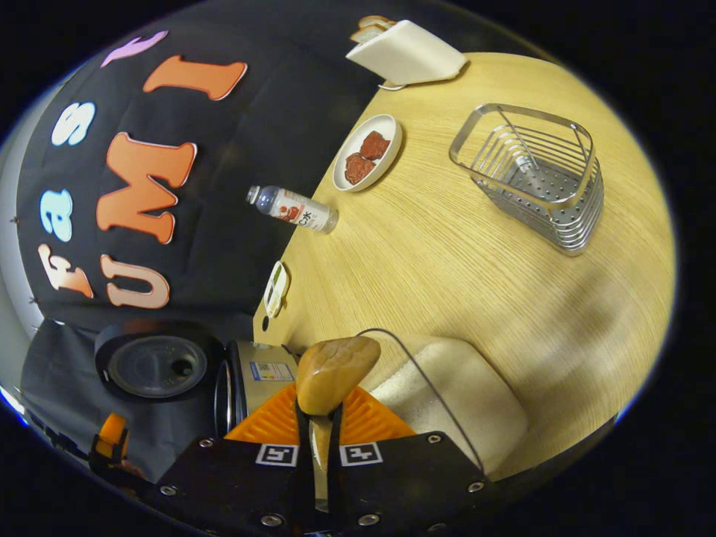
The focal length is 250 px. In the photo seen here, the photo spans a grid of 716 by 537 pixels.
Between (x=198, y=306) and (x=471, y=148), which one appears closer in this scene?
(x=471, y=148)

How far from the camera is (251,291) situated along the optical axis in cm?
84.1

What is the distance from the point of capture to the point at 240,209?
634 millimetres

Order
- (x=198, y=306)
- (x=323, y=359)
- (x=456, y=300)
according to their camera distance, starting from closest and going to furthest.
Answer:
(x=323, y=359) → (x=456, y=300) → (x=198, y=306)

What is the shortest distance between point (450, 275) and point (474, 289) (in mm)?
35

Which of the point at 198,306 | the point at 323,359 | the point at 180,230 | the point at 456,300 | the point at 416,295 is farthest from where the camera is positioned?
the point at 198,306

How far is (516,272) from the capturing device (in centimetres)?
18.1

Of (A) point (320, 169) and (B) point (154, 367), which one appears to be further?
(A) point (320, 169)

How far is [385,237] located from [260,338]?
0.680 meters

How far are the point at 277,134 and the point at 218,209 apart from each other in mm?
309

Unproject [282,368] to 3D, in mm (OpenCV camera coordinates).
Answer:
(-99, 157, 290)

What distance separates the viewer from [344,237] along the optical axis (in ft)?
1.515

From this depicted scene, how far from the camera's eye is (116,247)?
0.493 m

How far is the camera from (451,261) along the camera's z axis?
9.73 inches

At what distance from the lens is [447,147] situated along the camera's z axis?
11.03 inches

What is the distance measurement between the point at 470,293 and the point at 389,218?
19.2 centimetres

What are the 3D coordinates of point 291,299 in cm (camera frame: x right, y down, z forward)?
(-17.9, 9.6, 62.6)

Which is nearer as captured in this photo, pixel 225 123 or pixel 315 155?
pixel 225 123

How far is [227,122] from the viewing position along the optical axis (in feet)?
1.496

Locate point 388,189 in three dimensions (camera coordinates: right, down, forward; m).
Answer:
(0.054, -0.150, 0.381)

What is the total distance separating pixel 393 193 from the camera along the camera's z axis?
36.7 centimetres

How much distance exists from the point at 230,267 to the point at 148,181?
442 millimetres

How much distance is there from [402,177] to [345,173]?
18.1 cm
